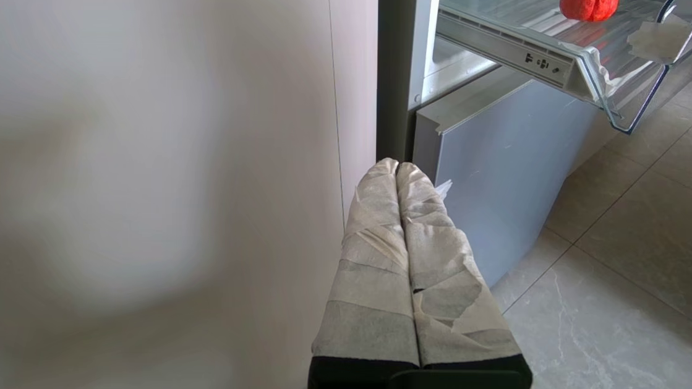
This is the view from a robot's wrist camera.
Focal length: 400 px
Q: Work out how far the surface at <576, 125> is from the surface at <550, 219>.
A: ~65.1 centimeters
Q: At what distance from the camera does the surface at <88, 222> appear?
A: ~36.5 centimeters
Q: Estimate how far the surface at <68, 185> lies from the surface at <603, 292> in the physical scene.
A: ~142.5 centimeters
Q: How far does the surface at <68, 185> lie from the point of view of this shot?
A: ~33.6 centimeters
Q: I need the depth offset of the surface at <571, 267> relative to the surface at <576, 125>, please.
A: ~41.9 centimeters
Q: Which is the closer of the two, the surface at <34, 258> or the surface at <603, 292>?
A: The surface at <34, 258>
